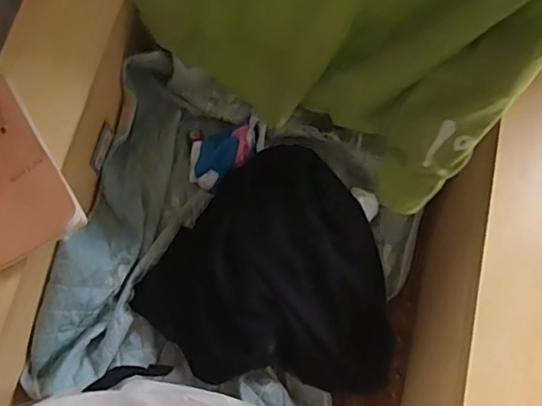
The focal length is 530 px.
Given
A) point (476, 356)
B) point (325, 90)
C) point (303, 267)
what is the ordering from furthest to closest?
1. point (303, 267)
2. point (476, 356)
3. point (325, 90)

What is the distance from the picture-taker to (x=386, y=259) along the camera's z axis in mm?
876

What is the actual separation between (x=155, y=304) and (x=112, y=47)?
1.324ft

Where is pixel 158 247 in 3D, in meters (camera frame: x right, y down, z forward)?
(-0.186, 0.074, 0.863)

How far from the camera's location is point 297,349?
2.585ft

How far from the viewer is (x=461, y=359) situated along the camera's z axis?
0.715 metres

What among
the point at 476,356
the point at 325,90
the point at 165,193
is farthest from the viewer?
the point at 165,193

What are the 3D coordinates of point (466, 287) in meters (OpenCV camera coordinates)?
(0.268, 0.117, 0.761)

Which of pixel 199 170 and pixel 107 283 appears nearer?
pixel 107 283

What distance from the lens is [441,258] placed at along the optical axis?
88.0 centimetres

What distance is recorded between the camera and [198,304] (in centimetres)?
79.2

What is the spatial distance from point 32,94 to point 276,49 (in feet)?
1.355

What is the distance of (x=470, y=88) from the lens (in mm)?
430

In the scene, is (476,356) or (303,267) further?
(303,267)

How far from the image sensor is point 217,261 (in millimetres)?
801

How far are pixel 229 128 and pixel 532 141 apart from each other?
0.462 metres

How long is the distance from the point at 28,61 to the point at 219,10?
41.4cm

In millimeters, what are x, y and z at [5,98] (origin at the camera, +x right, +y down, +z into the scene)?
(-373, -147, 716)

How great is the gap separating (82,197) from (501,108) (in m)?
0.625

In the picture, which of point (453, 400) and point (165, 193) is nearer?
point (453, 400)

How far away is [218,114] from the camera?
925 mm

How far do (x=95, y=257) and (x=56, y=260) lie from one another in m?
0.060

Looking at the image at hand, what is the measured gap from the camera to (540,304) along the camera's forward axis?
732mm
